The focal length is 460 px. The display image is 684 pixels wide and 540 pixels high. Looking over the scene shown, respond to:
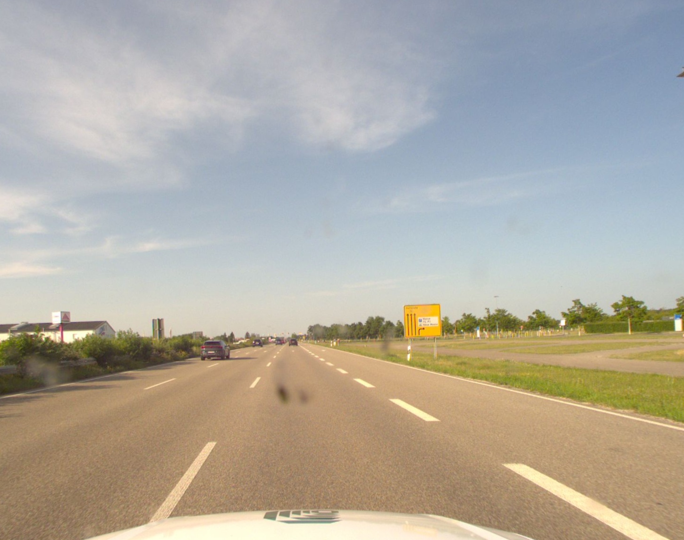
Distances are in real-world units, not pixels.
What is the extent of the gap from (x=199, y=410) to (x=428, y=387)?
23.7 ft

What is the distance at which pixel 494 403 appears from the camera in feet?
34.2

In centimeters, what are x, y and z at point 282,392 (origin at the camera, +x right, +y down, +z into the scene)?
(-181, 355, 1304)

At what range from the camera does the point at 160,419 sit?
848 centimetres

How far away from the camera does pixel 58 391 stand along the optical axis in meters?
13.6

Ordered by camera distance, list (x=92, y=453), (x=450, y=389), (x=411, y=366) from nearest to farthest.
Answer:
(x=92, y=453) < (x=450, y=389) < (x=411, y=366)

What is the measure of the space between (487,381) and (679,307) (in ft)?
205

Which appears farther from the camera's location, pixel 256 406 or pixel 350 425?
pixel 256 406

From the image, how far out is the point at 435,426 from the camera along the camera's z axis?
25.6ft

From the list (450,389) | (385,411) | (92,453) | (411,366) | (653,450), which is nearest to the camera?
(92,453)

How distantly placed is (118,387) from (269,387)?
5370 millimetres

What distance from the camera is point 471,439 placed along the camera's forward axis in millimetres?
6794

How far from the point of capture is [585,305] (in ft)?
268

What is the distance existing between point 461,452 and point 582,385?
30.8ft

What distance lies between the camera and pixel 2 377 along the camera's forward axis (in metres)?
13.9

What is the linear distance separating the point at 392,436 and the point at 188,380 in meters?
12.3

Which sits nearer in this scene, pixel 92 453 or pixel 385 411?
pixel 92 453

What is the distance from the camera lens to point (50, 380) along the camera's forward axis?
618 inches

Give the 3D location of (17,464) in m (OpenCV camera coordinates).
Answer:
(-4.12, 2.41, 5.12)

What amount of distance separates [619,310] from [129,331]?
72.5 m

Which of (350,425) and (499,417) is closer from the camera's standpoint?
(350,425)

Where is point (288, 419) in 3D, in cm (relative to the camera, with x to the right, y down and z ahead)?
(-105, 280, 834)

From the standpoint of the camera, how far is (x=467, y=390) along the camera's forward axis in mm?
13072
